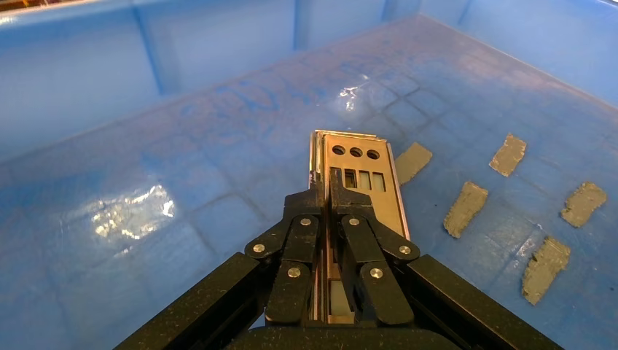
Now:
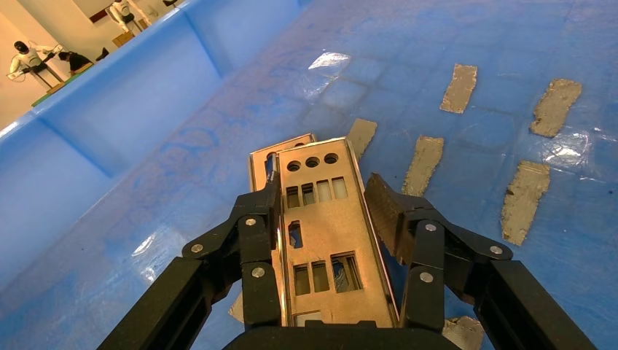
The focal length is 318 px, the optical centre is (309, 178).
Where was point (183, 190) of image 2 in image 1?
[234, 137]
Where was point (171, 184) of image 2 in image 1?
[222, 126]
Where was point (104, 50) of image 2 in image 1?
out of view
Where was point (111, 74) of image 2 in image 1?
out of view
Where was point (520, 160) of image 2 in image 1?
[548, 235]
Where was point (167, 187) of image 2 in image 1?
[218, 128]
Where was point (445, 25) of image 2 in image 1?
[506, 97]
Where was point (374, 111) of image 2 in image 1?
[431, 143]
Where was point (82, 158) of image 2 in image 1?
[148, 64]
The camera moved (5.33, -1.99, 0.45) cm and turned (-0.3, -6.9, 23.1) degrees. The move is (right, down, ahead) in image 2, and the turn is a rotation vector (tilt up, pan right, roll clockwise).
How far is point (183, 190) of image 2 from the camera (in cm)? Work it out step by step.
In image 1: (234, 137)
Lens distortion: small
Without the rotation = (234, 137) rotated by (0.3, 6.9, -23.1) degrees = (262, 161)
Disparity in x = 262 − 183 = 79 px
Pixels from centre = 262 − 309 = -47 px
Depth = (focal length × move right − pixels from centre × move ahead) ÷ disparity = (318 × 5.33 − (-47) × 0.45) ÷ 79 = (1694.94 − (-21.15)) ÷ 79 = 1716.09 ÷ 79 = 21.7 cm
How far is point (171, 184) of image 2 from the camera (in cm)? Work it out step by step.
In image 1: (222, 126)
Lens distortion: small
Without the rotation = (222, 126) rotated by (0.3, 6.9, -23.1) degrees = (248, 156)
Disparity in x = 248 − 171 = 77 px
Pixels from centre = 248 − 309 = -61 px
Depth = (focal length × move right − pixels from centre × move ahead) ÷ disparity = (318 × 5.33 − (-61) × 0.45) ÷ 77 = (1694.94 − (-27.45)) ÷ 77 = 1722.39 ÷ 77 = 22.4 cm
